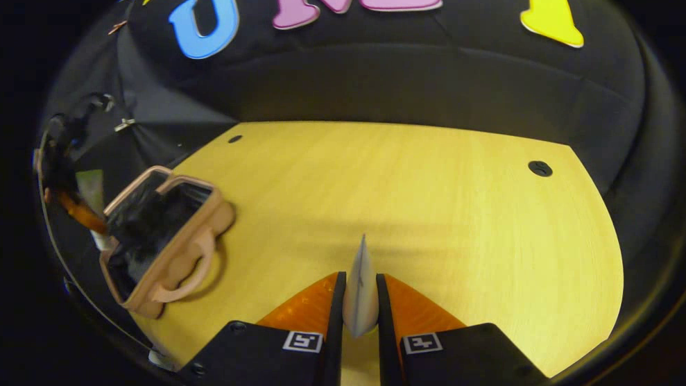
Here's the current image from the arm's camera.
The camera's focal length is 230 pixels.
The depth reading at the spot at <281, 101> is 588 millimetres.
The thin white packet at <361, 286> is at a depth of 110 millimetres.
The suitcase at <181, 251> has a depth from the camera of 262 millimetres.
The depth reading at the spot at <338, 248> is 280 millimetres.
